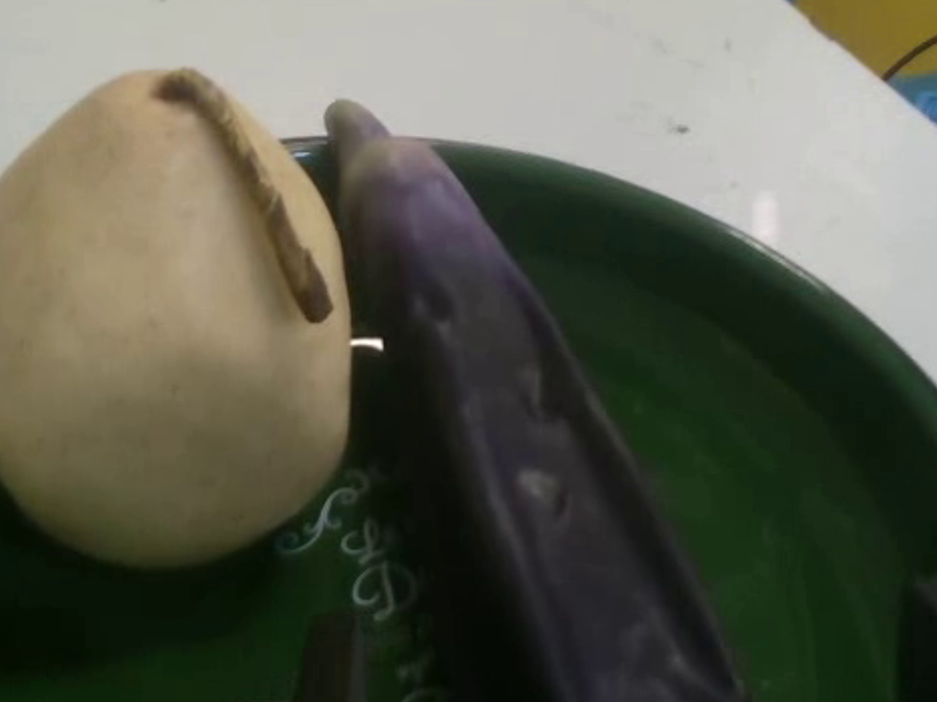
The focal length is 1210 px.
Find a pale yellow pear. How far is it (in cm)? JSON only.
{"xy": [161, 323], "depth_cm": 18.6}
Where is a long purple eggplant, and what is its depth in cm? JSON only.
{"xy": [560, 504], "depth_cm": 21.2}
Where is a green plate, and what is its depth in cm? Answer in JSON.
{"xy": [801, 404], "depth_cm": 26.8}
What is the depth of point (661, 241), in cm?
28.8
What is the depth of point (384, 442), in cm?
26.2
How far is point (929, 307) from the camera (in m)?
0.33
